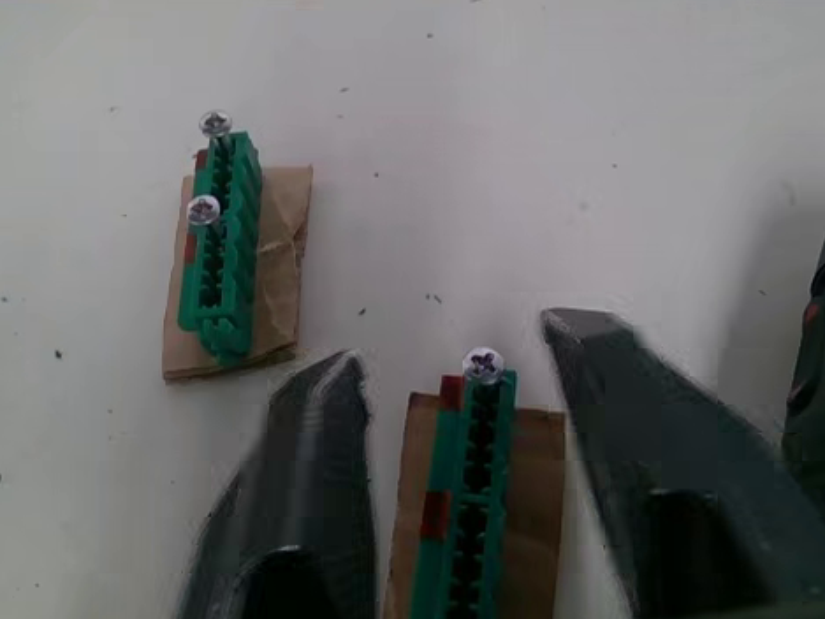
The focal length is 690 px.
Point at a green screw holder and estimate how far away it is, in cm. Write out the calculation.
Pixel: (463, 505)
Endpoints: (424, 506), (505, 514)
Apparent size = √((505 − 424)² + (514 − 506)²) = 81 px
True size ≈ 1.2 cm
Distance = focal length × true size ÷ apparent size = 690 × 1.2 ÷ 81 = 10.2 cm
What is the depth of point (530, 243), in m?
0.138
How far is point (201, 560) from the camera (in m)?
0.067
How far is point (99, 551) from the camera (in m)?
0.112
